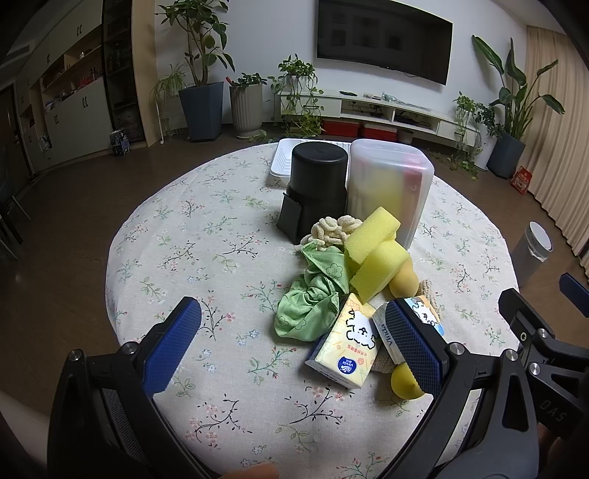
Find the real distance, not the image one, between pixel (237,339) and pixel (202,268). I need it in millimetres.
roughly 105mm
I'm checking: pixel (409,65) further than 1000mm from the camera? Write 1 for yes and 0 for no.
1
Quick one: pixel (224,388) nearer the lens than pixel (133,120)? Write 1 for yes and 0 for no.
1
is pixel (234,135) closer than 870mm to the camera
Write 1 for yes and 0 for no.
0
How far back from the lens is pixel (205,288)? I need it in millimetres.
roughly 245mm
Which is farther from the spot the photo was taken from, pixel (237,339) or pixel (202,268)?
pixel (202,268)
